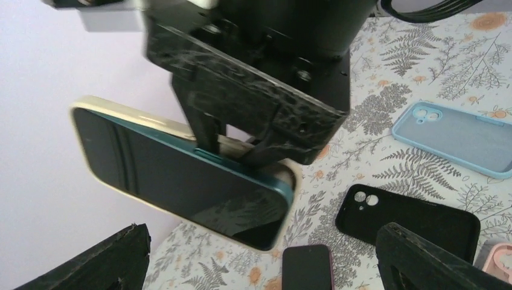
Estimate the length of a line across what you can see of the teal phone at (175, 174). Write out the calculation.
Real size: about 14.2 cm
Endpoints: (77, 133), (283, 220)
Size in pixels = sqrt((283 - 77)^2 + (220 - 133)^2) = 224 px
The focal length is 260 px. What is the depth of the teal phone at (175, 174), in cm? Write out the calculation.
Distance from the camera = focal length * real size / size in pixels = 260 * 14.2 / 224 = 16.5 cm
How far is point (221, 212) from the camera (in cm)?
16.4
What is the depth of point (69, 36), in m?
0.344
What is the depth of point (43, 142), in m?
0.369
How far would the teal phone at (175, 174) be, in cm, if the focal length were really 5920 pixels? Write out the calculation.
Distance from the camera = focal length * real size / size in pixels = 5920 * 14.2 / 224 = 375.3 cm
